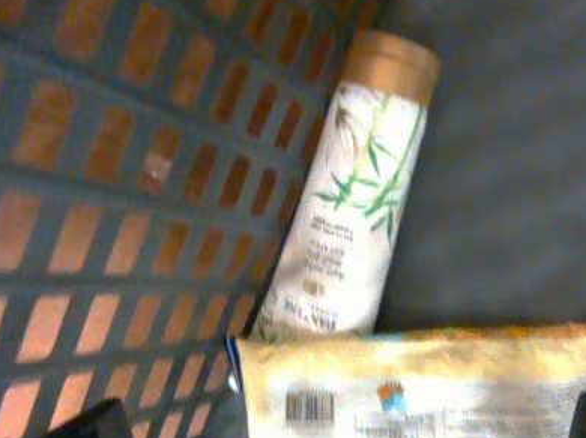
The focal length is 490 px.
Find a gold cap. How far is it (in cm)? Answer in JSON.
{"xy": [394, 66], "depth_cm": 23.6}
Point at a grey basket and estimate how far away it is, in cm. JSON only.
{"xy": [101, 105], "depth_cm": 15.7}
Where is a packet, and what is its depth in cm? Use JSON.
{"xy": [410, 428], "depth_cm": 24.1}
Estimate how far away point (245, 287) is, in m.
0.269
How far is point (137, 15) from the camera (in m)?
0.154
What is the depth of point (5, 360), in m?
0.169
